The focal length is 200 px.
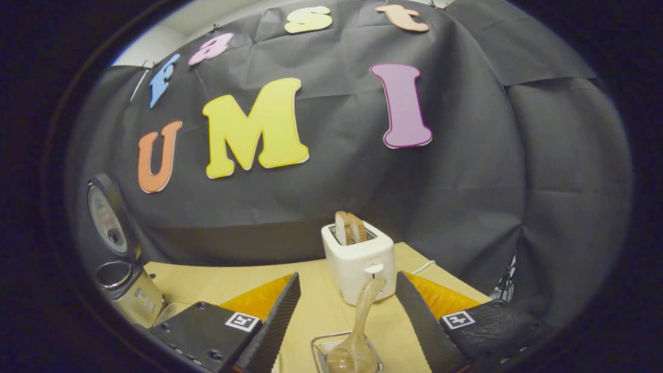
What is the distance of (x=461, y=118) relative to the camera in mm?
488

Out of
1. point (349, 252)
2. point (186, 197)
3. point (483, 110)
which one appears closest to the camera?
point (349, 252)

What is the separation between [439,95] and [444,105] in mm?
41

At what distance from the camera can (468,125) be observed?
19.05 inches

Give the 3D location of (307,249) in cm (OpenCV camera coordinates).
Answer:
(-7.7, 22.5, 58.4)

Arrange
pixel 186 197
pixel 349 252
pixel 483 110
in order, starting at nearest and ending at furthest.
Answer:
pixel 349 252 → pixel 483 110 → pixel 186 197

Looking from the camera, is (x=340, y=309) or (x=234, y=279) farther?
(x=234, y=279)

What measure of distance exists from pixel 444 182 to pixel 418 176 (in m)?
0.095

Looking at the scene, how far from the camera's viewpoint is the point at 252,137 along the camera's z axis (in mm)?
530

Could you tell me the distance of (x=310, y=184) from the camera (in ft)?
1.758

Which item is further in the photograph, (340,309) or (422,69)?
(422,69)

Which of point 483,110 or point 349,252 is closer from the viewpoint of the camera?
point 349,252

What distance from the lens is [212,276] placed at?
20.13 inches

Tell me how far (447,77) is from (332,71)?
1.241 ft

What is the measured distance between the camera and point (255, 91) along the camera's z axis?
1.709 ft

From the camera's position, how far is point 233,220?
54.8 centimetres

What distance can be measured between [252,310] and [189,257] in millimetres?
765

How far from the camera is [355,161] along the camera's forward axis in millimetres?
522

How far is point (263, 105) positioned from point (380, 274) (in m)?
0.589

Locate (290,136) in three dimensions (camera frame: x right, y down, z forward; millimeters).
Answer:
(-116, -160, 525)

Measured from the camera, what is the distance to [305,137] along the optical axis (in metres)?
0.523

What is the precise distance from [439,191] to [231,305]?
61.4cm

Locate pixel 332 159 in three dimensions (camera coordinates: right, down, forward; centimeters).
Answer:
(0.2, -8.3, 52.4)
